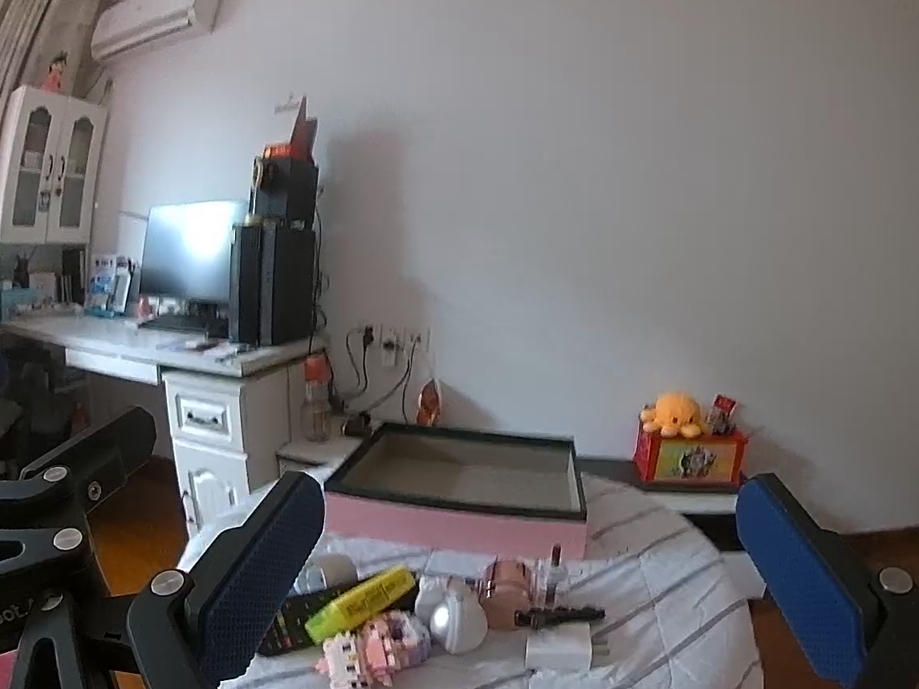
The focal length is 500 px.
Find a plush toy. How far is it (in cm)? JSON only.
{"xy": [677, 415], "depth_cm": 142.0}
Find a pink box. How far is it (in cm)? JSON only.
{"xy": [529, 488], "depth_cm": 64.4}
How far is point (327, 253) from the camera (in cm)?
161.5
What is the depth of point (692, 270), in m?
1.574
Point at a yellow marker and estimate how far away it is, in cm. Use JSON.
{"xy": [373, 596], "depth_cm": 33.5}
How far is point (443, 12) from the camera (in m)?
1.525
